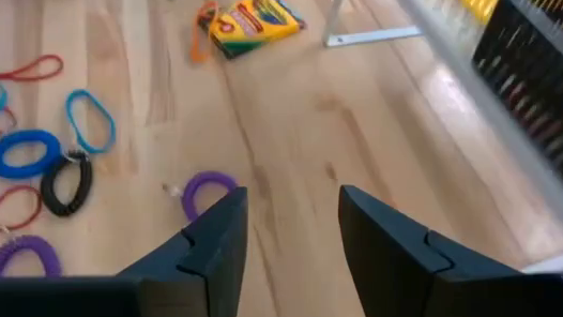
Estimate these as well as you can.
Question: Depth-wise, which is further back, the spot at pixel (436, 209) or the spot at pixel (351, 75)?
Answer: the spot at pixel (351, 75)

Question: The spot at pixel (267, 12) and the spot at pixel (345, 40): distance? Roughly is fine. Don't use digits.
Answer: four inches

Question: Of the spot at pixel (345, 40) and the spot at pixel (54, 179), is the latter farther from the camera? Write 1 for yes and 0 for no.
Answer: 0

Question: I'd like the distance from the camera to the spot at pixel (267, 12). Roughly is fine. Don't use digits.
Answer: sixteen inches

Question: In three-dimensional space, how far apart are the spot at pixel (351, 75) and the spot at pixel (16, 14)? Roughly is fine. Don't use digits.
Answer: fifteen inches

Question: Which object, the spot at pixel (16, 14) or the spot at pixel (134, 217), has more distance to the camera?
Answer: the spot at pixel (16, 14)

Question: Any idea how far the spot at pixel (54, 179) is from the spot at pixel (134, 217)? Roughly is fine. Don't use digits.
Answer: three inches

